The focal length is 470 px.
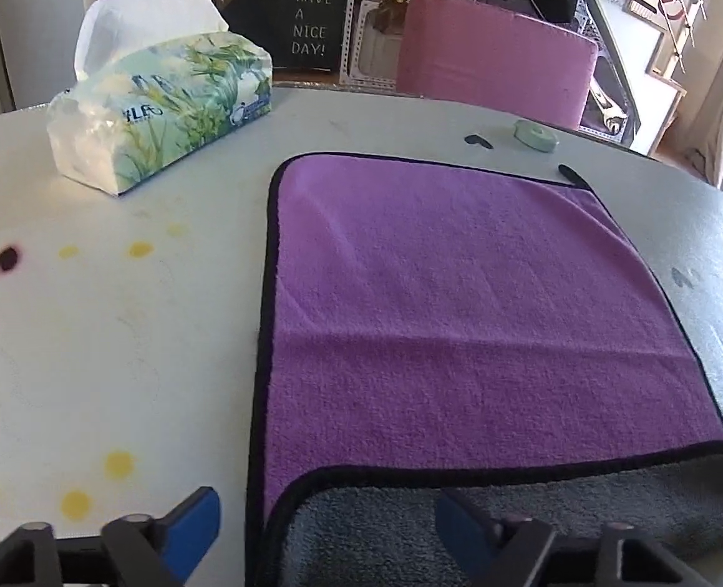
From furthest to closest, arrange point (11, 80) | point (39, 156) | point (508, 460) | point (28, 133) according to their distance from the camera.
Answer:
point (11, 80) → point (28, 133) → point (39, 156) → point (508, 460)

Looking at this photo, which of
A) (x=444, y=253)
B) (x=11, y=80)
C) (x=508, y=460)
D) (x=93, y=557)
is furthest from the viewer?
(x=11, y=80)

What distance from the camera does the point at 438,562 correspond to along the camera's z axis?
0.145m

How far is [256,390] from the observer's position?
0.203 metres

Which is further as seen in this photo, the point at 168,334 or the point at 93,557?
the point at 168,334

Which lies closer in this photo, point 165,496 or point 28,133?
point 165,496

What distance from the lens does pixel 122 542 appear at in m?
0.075

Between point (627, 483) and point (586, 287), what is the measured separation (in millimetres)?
146

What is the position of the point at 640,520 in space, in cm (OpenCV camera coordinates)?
(13.2, 9.6, 16.8)

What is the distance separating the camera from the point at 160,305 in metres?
0.232

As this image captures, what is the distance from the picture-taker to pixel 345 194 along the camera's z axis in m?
0.317

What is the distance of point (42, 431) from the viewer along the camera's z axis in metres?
0.170

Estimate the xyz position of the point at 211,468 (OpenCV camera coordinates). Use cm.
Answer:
(-6.2, 7.1, 17.5)

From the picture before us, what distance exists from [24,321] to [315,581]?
0.689 feet

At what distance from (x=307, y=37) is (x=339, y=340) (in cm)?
184.4

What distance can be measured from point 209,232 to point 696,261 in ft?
1.438

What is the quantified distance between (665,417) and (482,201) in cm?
19.9

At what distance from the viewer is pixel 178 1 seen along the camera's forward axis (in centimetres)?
31.2

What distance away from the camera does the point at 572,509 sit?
17.0cm

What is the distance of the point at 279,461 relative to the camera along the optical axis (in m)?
0.178

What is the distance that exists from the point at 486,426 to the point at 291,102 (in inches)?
14.31

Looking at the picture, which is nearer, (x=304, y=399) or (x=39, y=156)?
(x=304, y=399)

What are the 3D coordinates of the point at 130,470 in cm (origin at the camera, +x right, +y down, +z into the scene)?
(-9.7, 7.1, 16.7)
